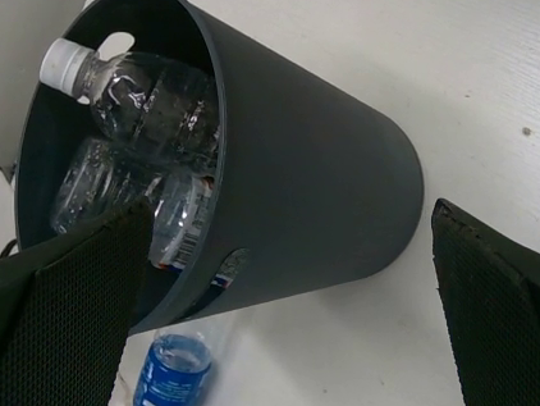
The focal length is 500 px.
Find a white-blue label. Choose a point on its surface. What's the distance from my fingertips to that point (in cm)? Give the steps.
Where the fingertips would meet: pixel (291, 208), depth: about 14.9 cm
White-blue label: pixel (177, 365), depth: about 49.1 cm
Ahead = object depth - fingertip depth = 49.1 - 14.9 = 34.2 cm
Right of the fingertips: about -12.7 cm
Down from the fingertips: about 19.3 cm
Distance = sqrt(ahead^2 + right^2 + down^2) = sqrt(34.2^2 + (-12.7)^2 + 19.3^2) = 41.3 cm
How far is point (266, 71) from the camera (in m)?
0.262
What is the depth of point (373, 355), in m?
0.423
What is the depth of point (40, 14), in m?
0.852
